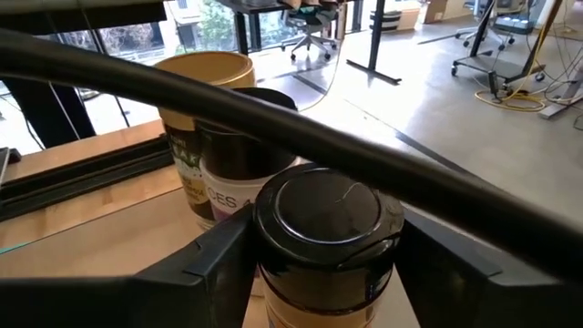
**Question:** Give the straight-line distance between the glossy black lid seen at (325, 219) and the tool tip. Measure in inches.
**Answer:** Around 1.0 inches.

